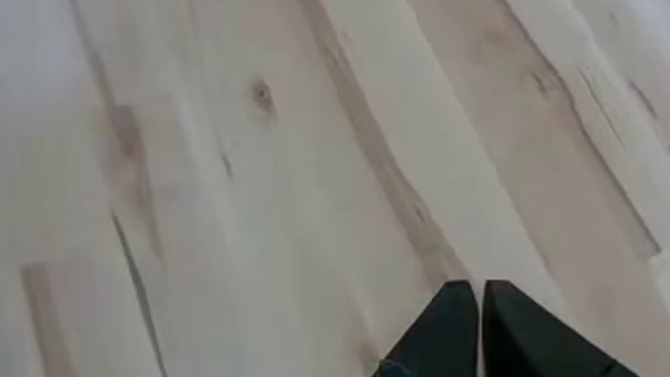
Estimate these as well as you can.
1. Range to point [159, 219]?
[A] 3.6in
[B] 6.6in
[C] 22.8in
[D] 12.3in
D
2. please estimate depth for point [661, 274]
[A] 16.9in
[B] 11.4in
B
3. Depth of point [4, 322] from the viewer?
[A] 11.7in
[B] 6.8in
A
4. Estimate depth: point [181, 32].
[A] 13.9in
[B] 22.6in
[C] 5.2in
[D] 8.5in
A
